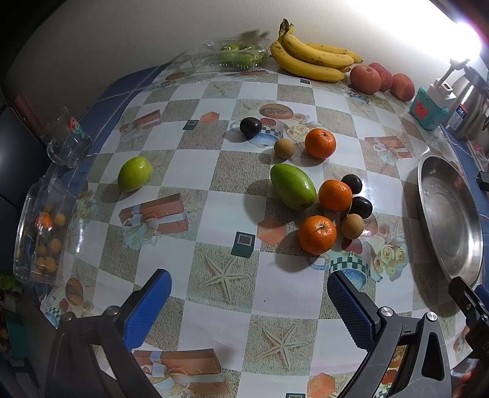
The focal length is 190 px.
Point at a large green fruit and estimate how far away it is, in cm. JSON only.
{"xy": [292, 185], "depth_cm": 17.3}
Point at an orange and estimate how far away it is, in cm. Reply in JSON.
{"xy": [316, 230], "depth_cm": 15.8}
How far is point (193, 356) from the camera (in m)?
0.144
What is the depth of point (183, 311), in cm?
16.3
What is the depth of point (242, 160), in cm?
22.7
